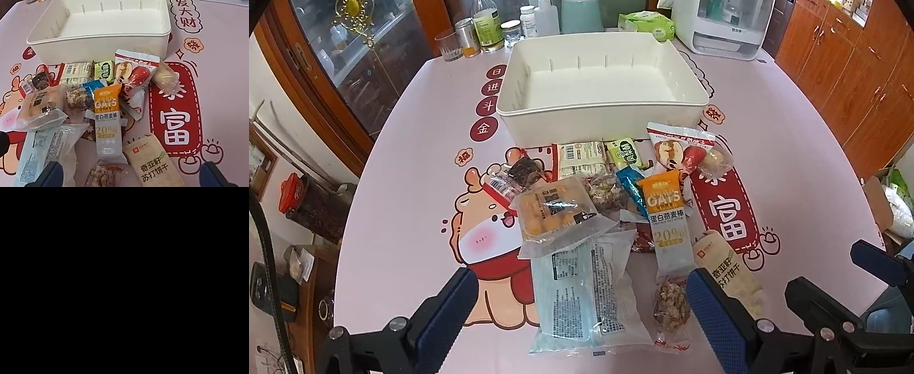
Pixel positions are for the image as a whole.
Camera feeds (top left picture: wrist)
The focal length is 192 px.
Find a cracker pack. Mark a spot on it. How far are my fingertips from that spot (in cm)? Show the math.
Where the fingertips would meet: pixel (132, 163), depth ≈ 12.9 cm
Cracker pack: pixel (155, 166), depth ≈ 28.8 cm
Ahead = object depth − fingertip depth = 28.8 − 12.9 = 15.9 cm
Right of the fingertips ≈ 3.8 cm
Down from the fingertips ≈ 5.1 cm
Distance = √(ahead² + right² + down²) = √(15.9² + 3.8² + 5.1²) = 17.1 cm
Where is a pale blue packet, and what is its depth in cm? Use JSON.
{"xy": [43, 152], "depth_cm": 28.6}
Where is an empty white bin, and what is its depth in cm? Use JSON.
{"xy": [99, 45], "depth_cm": 36.8}
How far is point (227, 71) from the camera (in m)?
0.390
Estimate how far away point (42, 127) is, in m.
0.306
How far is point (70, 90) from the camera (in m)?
0.348
